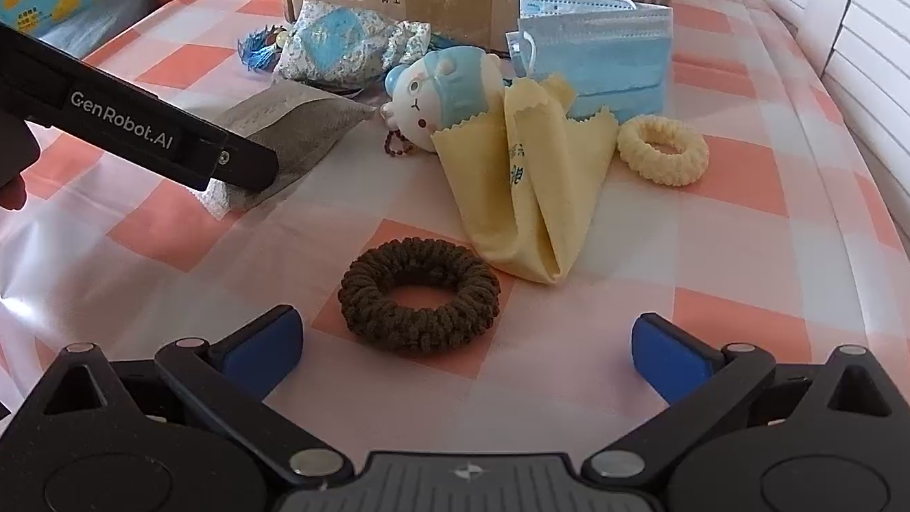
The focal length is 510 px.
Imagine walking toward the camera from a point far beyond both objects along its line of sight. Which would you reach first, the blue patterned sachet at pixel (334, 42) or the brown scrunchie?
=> the blue patterned sachet
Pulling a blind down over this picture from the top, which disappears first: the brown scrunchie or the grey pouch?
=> the grey pouch
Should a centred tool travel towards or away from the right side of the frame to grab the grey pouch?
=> away from
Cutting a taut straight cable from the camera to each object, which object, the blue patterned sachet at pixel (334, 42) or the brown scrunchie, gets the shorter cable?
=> the brown scrunchie
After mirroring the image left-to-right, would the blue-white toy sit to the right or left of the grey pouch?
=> left
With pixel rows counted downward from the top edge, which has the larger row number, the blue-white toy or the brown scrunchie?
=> the brown scrunchie
